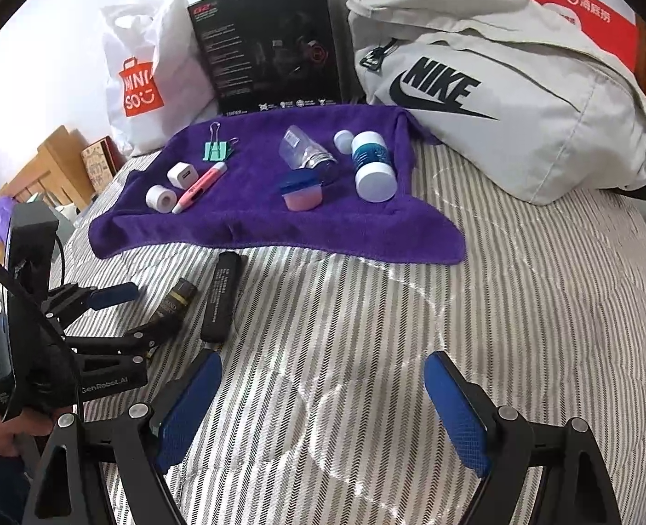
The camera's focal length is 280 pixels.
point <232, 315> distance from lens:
207 mm
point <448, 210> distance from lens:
238 mm
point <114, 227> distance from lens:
260 mm
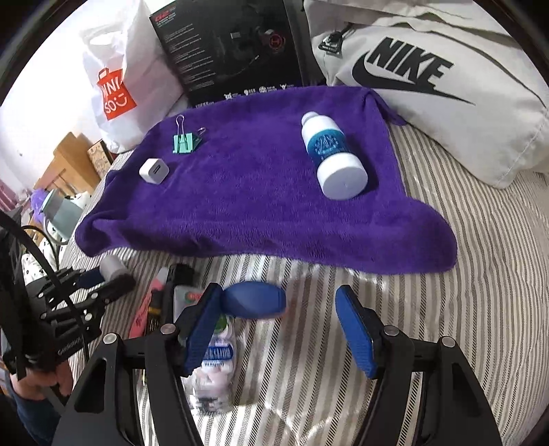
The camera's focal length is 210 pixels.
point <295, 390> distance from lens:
101 mm
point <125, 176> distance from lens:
229 mm
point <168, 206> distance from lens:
202 mm
